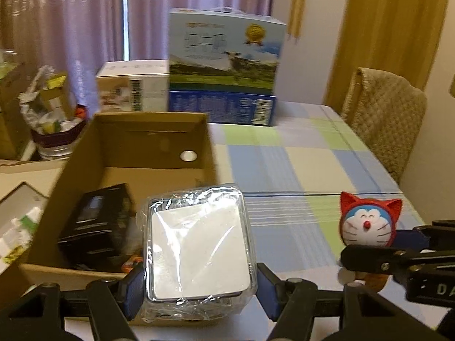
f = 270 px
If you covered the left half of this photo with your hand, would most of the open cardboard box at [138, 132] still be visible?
no
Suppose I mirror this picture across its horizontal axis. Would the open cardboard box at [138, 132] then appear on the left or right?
left
